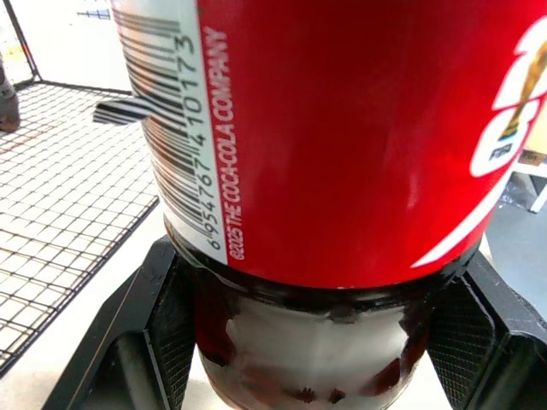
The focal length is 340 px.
Of the two, point x=49, y=158 and point x=322, y=134, the farther is point x=49, y=158.
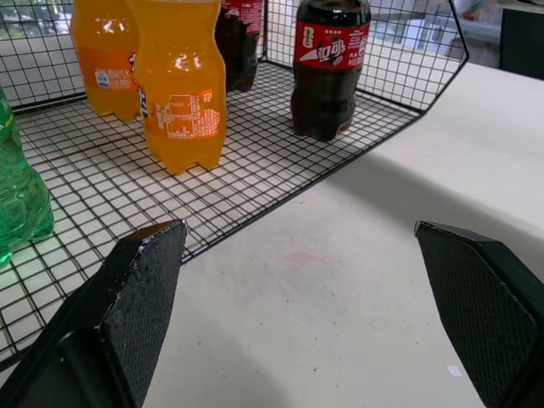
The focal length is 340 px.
Of the two, point x=128, y=135 and point x=402, y=123, the farther is point x=402, y=123.
